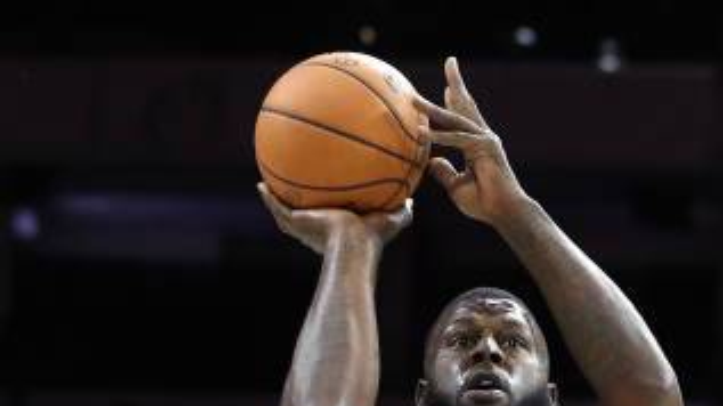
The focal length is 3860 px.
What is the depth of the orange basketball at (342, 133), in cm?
683.3
